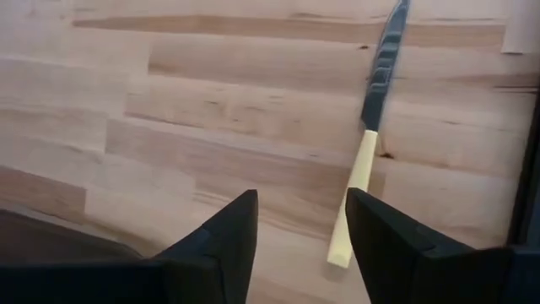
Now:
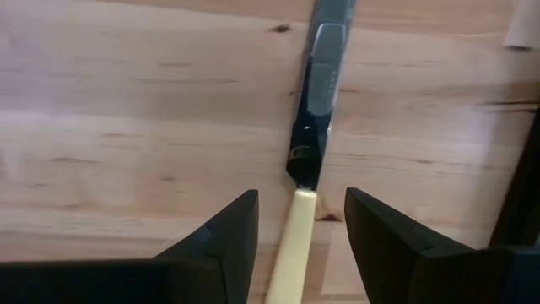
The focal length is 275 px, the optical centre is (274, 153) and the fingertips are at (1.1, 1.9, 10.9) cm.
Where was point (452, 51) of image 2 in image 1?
[466, 56]
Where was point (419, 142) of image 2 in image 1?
[448, 110]
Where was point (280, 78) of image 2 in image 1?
[361, 71]
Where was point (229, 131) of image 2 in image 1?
[330, 97]
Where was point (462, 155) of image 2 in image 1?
[481, 120]
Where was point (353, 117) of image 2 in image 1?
[404, 93]
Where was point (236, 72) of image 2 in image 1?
[339, 68]
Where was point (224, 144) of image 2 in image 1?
[327, 104]
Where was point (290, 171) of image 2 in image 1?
[363, 119]
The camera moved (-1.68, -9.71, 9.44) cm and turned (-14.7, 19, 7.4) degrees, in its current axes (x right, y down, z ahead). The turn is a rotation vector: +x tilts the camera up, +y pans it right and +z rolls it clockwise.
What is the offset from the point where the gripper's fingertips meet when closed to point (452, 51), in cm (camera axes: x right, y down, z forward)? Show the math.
Match in image 1: (466, 56)
Lens distortion: small
Corrected for the turn = (466, 56) rotated by (14.7, -19, -7.4) degrees = (351, -29)
Parallax in x = 351 - 452 = -101 px
Pixels from centre = 351 - 274 = 77 px
Depth = (focal length * move right - pixels from centre * move ahead) / parallax = (275 * (-1.68) - 77 * 9.44) / (-101) = (-462 - 726.88) / (-101) = -1188.88 / (-101) = 11.8 cm
Right of the camera = (x - centre x) * depth / focal length = (452 - 274) * 11.8 / 275 = 7.6 cm
Down from the camera = (y - centre y) * depth / focal length = (51 - 153) * 11.8 / 275 = -4.4 cm
From the fingertips = (right, down, depth) - fingertips = (7.6, -4.4, 11.8) - (1.1, 1.9, 10.9) = (6.5, -6.3, 0.9) cm
Between the fingers? no
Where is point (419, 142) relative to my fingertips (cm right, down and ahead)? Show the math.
Match in image 1: (448, 110)
Lens distortion: small
Corrected for the turn = (448, 110) rotated by (14.7, -19, -7.4) degrees = (337, 28)
Parallax in y = 28 - 142 = -114 px
Pixels from centre = 28 - 153 = -125 px
Depth = (focal length * move down - pixels from centre * move ahead) / parallax = (275 * (-9.71) - (-125) * 9.44) / (-114) = (-2670.25 - (-1180)) / (-114) = -1490.25 / (-114) = 13.1 cm
Right of the camera = (x - centre x) * depth / focal length = (419 - 274) * 13.1 / 275 = 6.9 cm
Down from the camera = (y - centre y) * depth / focal length = (142 - 153) * 13.1 / 275 = -0.5 cm
From the fingertips = (right, down, depth) - fingertips = (6.9, -0.5, 13.1) - (1.1, 1.9, 10.9) = (5.8, -2.4, 2.2) cm
Between the fingers? no
